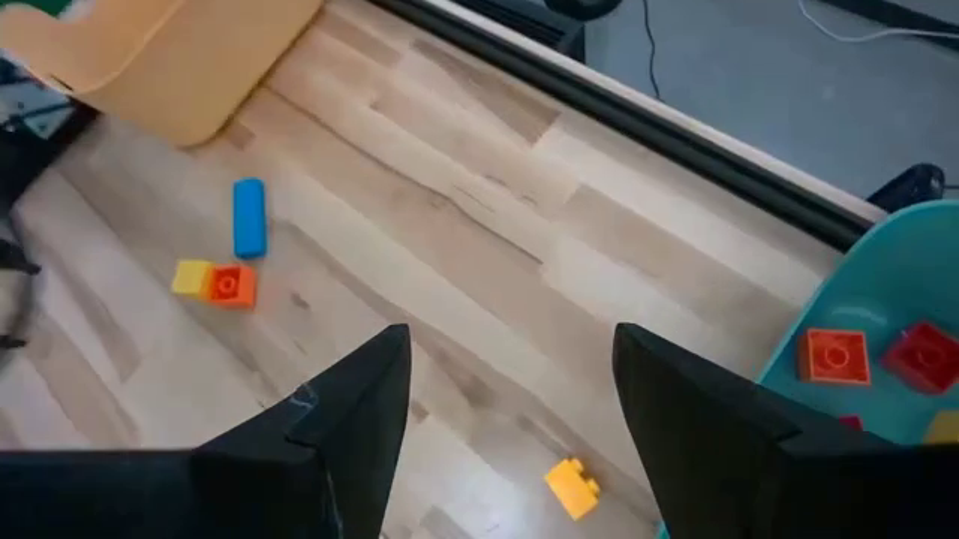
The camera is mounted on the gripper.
- If the yellow block near (574, 488) slides left in the image, does the sideways gap between it and the small yellow cube near (195, 270) get smaller? Return JSON.
- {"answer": "yes"}
- Suppose the yellow block near (574, 488) and the small yellow cube near (195, 270) swapped spots. In the image, which side of the yellow block near (574, 488) would the small yellow cube near (195, 270) then be on: left or right? Return JSON.
- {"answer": "right"}
- If the orange block near (833, 357) switched sides relative to the gripper, would it end up on the camera's right? Return JSON.
- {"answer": "no"}
- Of the two upright gridlines in a rule-of-thirds overlay, which one, left or right, is more distant from the orange block near (833, 357)? Return JSON.
- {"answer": "left"}
